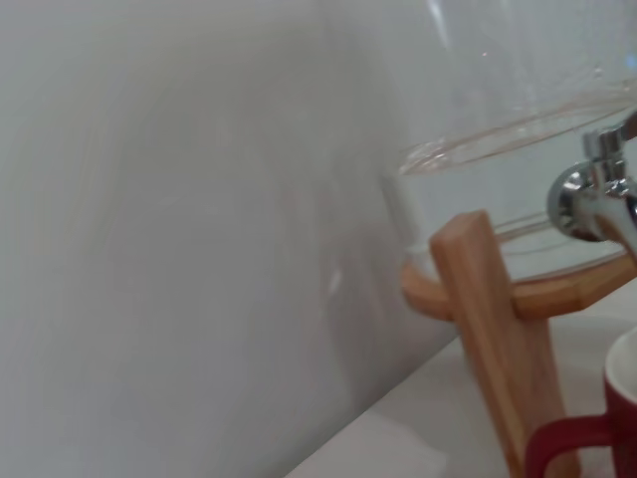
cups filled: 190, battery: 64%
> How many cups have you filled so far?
190 cups
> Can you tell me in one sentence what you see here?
A clear drink dispenser with a shiny metal tap sits on a wooden stand beside a plain grey wall, with part of a red mug in front of it.
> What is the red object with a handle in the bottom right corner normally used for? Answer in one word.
Drinking
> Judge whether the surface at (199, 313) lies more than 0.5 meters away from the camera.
no
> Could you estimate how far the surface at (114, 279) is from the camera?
0.323 meters
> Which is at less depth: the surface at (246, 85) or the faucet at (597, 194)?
the faucet at (597, 194)
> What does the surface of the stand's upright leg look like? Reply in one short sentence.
It has a smooth, light brown wooden surface.
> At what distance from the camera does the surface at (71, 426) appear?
0.309 meters
